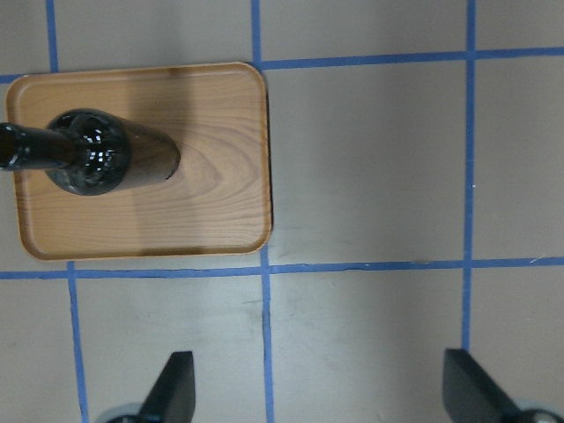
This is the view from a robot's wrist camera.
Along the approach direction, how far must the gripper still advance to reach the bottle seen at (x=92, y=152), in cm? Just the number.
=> 15.8
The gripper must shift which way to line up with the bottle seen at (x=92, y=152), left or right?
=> left
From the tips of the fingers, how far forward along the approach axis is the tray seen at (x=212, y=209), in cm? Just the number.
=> 33.3
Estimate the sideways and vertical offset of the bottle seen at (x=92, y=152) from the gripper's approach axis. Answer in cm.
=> left by 15.7 / up by 8.8
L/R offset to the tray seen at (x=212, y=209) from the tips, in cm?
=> left by 9.8
